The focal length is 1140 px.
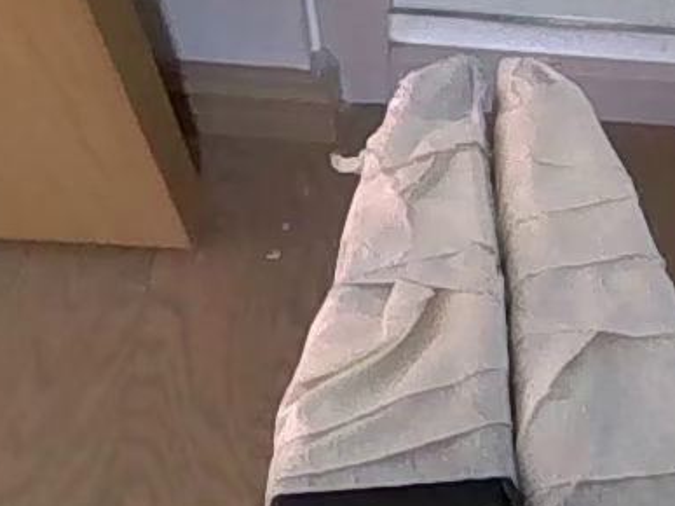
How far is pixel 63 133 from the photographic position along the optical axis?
58.3 cm

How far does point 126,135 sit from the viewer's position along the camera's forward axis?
58.3 cm

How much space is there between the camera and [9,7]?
477mm

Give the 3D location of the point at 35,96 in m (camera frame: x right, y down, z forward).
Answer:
(-0.145, -0.076, 0.549)

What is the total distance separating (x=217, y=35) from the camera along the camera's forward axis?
0.693 metres

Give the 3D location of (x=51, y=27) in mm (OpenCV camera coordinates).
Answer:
(-123, -98, 490)

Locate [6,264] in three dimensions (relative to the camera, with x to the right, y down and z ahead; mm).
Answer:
(-212, 6, 742)

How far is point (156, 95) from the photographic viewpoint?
59.9cm

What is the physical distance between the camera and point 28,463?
69.8 cm

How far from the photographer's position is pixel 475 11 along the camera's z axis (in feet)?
2.422

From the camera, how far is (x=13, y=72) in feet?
1.733

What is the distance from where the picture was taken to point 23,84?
538mm
